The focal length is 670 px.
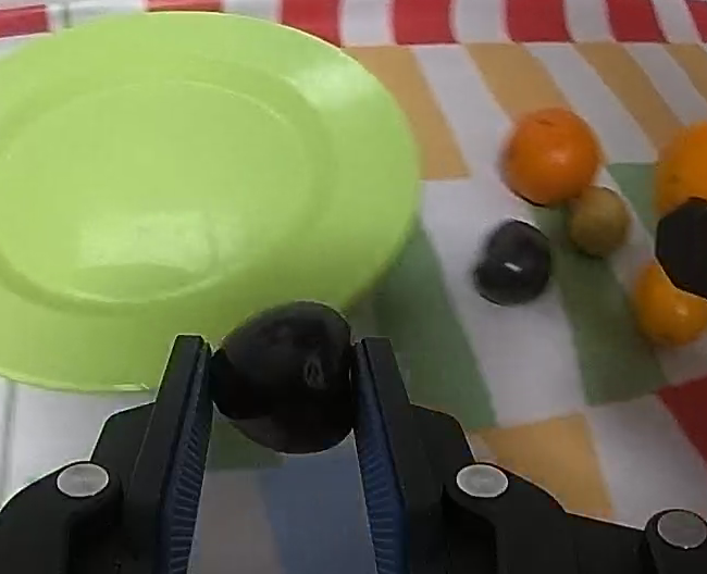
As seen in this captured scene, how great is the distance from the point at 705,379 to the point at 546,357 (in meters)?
0.064

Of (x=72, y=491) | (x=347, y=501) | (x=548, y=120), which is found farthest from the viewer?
(x=548, y=120)

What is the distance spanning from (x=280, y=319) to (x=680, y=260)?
0.268 ft

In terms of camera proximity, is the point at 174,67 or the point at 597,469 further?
the point at 174,67

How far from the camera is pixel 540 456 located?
202 mm

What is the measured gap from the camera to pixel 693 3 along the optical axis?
1.294 feet

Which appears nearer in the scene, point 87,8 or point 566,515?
point 566,515

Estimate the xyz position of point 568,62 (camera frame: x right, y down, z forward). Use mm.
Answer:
(125, -123, 351)

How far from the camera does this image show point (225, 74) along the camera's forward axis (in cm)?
29.9

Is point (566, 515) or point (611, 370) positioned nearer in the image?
point (566, 515)

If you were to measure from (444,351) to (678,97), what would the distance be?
0.759 ft

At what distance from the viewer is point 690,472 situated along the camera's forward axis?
19.9 centimetres

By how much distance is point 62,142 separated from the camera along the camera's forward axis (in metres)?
0.267

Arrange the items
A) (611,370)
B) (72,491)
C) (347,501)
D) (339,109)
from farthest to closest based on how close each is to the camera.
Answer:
1. (339,109)
2. (611,370)
3. (347,501)
4. (72,491)

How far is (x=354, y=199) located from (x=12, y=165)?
0.146 m

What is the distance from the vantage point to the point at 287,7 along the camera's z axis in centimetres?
33.5

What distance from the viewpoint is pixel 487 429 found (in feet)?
0.678

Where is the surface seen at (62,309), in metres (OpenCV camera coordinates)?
(-0.098, 0.010, 0.212)

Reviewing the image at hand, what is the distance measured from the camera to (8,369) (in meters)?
0.182

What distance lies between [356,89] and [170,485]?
23.3 centimetres

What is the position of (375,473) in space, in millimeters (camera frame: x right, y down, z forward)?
(4, 28, 97)

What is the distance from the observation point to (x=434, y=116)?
306 millimetres
